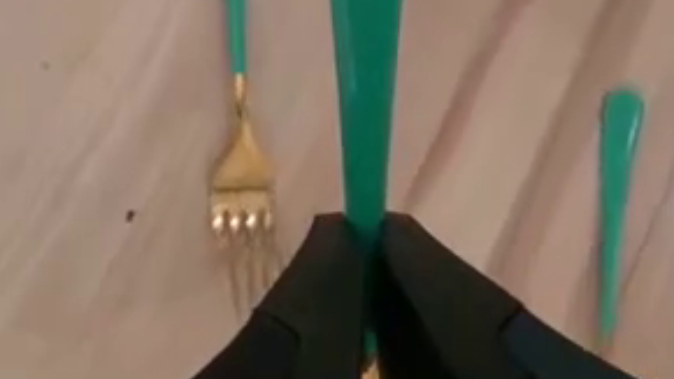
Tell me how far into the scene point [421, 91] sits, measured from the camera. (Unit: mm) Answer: That's 324 mm.
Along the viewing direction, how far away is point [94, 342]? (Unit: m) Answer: About 0.276 m.
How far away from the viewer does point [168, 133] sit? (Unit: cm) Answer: The depth is 28.4 cm.
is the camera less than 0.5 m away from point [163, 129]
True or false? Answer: true
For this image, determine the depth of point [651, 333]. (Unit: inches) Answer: 14.6 in or so.
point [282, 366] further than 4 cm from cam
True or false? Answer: true
